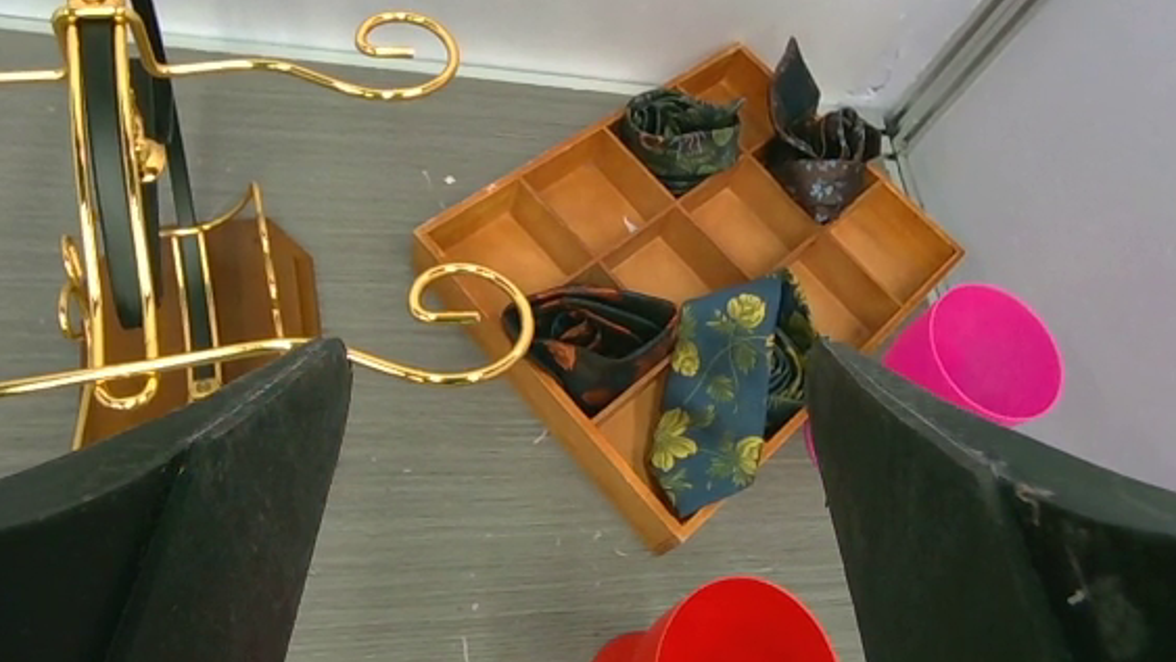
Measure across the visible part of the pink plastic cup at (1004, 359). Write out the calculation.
Real size ≈ 8.7 cm
Edge pixels: (919, 317), (1061, 388)
Size in the image = √((1061 − 919)² + (388 − 317)²) = 159 px
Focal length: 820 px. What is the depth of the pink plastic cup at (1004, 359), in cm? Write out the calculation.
Depth = focal length × real size ÷ size in the image = 820 × 8.7 ÷ 159 = 44.9 cm
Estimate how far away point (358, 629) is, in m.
0.46
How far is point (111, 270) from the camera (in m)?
0.25
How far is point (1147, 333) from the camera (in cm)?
54.7
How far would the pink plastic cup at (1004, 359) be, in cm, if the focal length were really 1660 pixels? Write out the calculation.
Depth = focal length × real size ÷ size in the image = 1660 × 8.7 ÷ 159 = 90.8 cm
